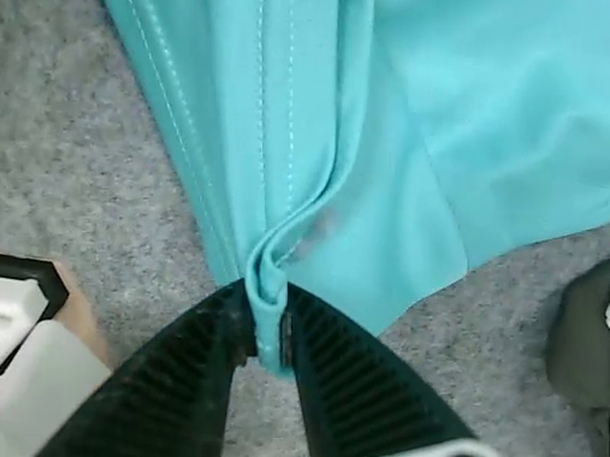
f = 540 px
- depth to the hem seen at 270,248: 13.2 cm
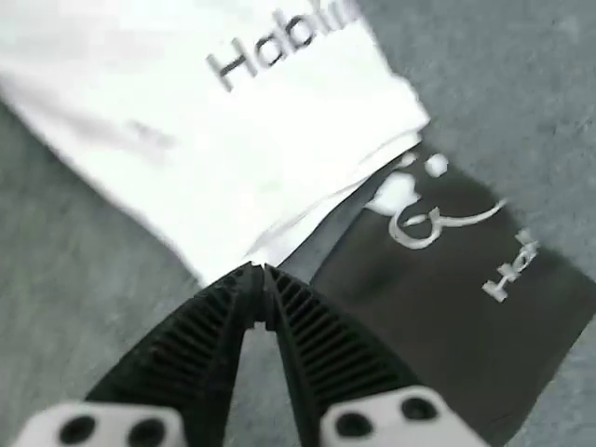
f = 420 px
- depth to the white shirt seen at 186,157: 21.2 cm
